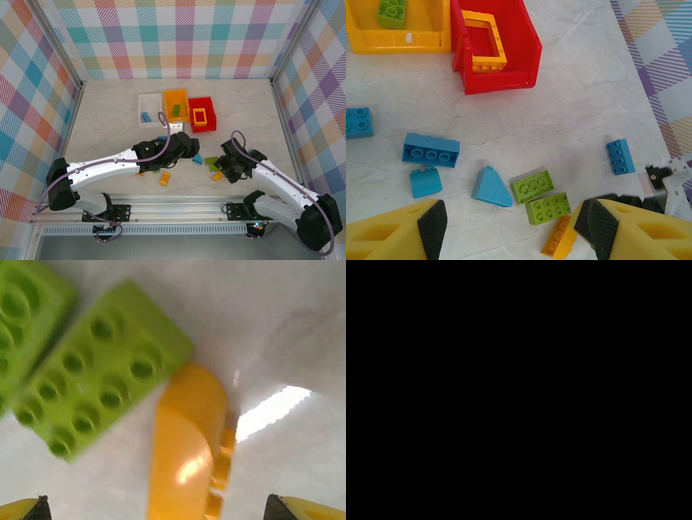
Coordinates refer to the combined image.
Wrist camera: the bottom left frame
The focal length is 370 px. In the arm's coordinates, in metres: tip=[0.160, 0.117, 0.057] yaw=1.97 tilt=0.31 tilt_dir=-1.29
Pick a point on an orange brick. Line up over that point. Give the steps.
Orange brick: pixel (185, 461)
Where the gripper would land: (176, 468)
Offset right in the image ≈ 0.002 m
Offset up in the image ≈ 0.003 m
Image right, in the arm's axes = (cos(yaw), sin(yaw)) = (cos(1.97), sin(1.97)) = (-0.389, 0.921)
Image up, in the arm's axes = (-sin(yaw), cos(yaw)) = (-0.921, -0.389)
Move = offset right × image right + offset up × image up = 0.002 × (-0.389, 0.921) + 0.003 × (-0.921, -0.389) = (-0.004, 0.001) m
Goal = tip + move = (0.160, 0.117) + (-0.004, 0.001) = (0.156, 0.118) m
Length of the move = √((-0.004)² + 0.001²) = 0.004 m
Lined up before the move (within 0.02 m)? 0.004 < 0.02, so yes
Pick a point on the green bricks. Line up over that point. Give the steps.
Green bricks: pixel (103, 379)
Where the gripper would land: (176, 468)
Offset right in the image ≈ -0.028 m
Offset up in the image ≈ 0.021 m
Image right, in the arm's axes = (cos(yaw), sin(yaw)) = (cos(1.97), sin(1.97)) = (-0.389, 0.921)
Image up, in the arm's axes = (-sin(yaw), cos(yaw)) = (-0.921, -0.389)
Move = offset right × image right + offset up × image up = -0.028 × (-0.389, 0.921) + 0.021 × (-0.921, -0.389) = (-0.008, -0.034) m
Goal = tip + move = (0.160, 0.117) + (-0.008, -0.034) = (0.152, 0.083) m
Length of the move = √((-0.008)² + (-0.034)²) = 0.035 m
Lined up before the move (within 0.02 m)? 0.035 ≥ 0.02, so no
